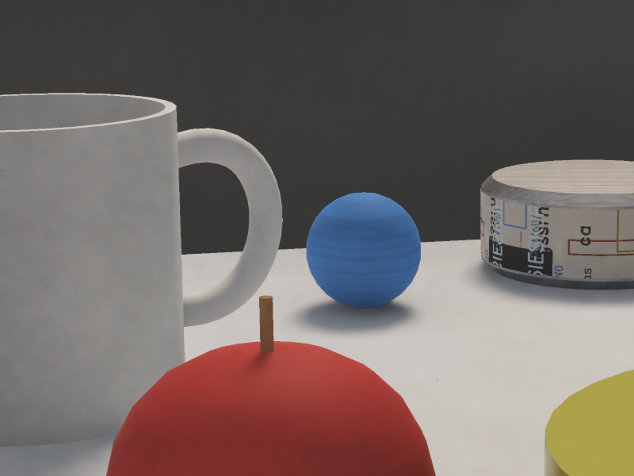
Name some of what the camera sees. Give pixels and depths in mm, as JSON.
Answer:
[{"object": "ball", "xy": [363, 250], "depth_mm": 542}]

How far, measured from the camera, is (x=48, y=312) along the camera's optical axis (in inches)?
16.53

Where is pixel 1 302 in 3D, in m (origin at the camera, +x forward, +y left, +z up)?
(0.418, 0.081, -0.017)

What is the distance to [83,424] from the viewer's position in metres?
0.429

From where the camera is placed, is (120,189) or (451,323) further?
(451,323)

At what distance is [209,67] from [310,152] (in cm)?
7.7

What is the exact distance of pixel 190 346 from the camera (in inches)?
20.43

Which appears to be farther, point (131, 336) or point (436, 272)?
point (436, 272)

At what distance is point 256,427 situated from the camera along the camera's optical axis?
27.9 centimetres

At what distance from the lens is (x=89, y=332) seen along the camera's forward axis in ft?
1.394

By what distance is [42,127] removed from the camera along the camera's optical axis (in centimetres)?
49.0

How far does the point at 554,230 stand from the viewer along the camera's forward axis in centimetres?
58.0

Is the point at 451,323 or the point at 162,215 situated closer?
the point at 162,215

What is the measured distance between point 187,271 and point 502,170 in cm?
12.8

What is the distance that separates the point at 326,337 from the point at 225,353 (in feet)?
0.745

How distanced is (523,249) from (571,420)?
0.306 m

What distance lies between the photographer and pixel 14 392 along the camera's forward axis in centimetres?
42.3

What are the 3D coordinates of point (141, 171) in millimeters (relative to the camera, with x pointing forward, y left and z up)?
(429, 46, 17)
